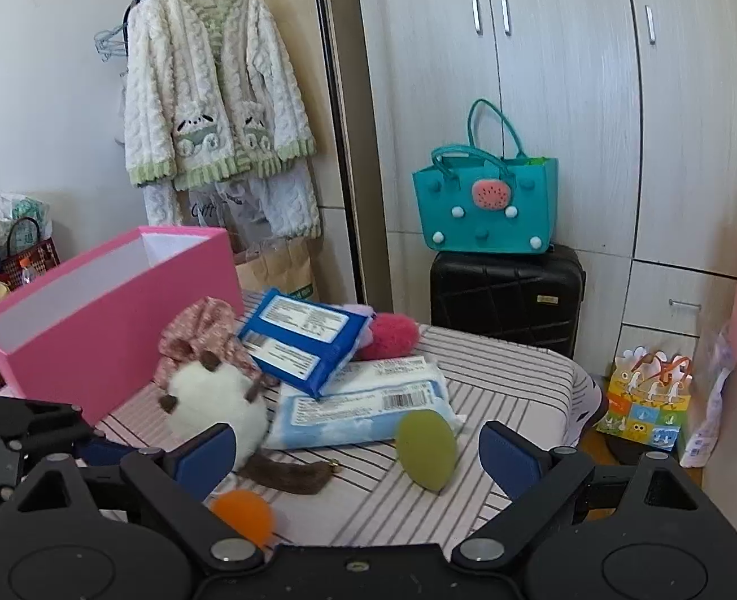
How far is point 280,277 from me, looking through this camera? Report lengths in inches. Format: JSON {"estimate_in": 52.1}
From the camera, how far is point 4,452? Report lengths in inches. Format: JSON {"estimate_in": 5.2}
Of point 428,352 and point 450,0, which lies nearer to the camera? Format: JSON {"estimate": "point 428,352"}
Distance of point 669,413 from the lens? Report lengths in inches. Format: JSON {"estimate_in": 34.5}
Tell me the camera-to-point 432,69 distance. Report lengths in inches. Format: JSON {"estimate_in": 37.7}
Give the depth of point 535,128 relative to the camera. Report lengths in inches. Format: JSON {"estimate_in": 35.9}
